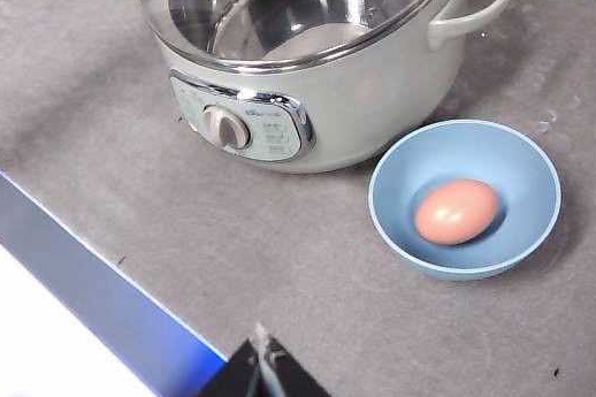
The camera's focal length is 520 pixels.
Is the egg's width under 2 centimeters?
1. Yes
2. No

2.

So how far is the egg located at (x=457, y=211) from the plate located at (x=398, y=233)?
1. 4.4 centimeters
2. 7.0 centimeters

1.

